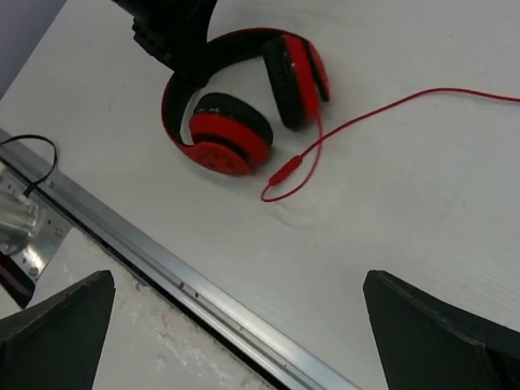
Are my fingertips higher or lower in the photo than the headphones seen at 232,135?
Lower
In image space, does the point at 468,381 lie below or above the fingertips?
Below
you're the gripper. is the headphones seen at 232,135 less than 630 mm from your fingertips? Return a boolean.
True
